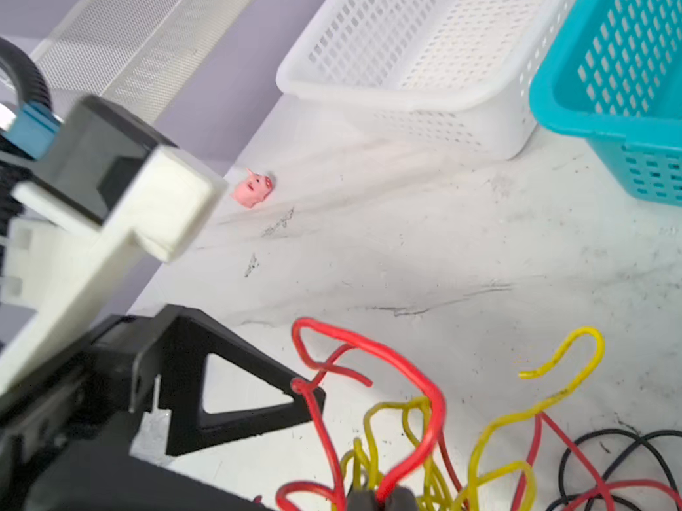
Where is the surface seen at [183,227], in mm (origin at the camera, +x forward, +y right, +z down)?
(140, -47, -8)

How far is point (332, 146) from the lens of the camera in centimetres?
51.8

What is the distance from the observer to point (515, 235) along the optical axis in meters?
0.322

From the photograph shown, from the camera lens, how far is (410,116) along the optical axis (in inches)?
13.74

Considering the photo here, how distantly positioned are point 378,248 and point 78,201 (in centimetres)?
28.3

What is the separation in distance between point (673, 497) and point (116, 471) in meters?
0.241

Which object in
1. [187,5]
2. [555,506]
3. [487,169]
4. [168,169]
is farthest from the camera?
[187,5]

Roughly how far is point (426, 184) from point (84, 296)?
0.312 meters

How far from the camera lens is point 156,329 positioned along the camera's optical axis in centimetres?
19.5

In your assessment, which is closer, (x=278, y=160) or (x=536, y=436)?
(x=536, y=436)

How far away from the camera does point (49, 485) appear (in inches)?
4.10

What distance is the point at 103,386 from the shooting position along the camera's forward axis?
0.166 metres

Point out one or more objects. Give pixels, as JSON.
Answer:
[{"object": "red cable", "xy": [435, 417]}]

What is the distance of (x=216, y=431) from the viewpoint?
222mm

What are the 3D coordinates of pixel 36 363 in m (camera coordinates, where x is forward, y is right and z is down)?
(0.149, -0.096, 0.032)

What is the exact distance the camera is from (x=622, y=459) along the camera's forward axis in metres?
0.219

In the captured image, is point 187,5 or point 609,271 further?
point 187,5

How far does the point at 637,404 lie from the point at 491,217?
0.161 meters
